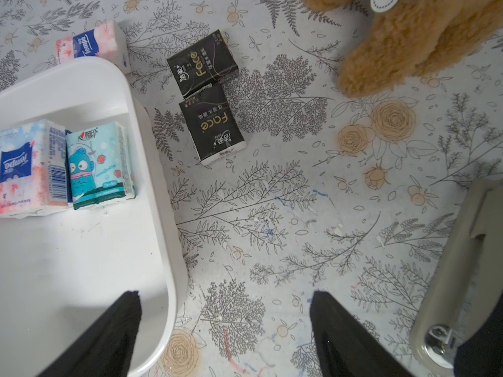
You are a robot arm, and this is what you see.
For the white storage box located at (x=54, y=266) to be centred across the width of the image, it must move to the right.
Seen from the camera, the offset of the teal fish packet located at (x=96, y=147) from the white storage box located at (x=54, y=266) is 5.6 cm right, 11.5 cm up and 1.9 cm back.
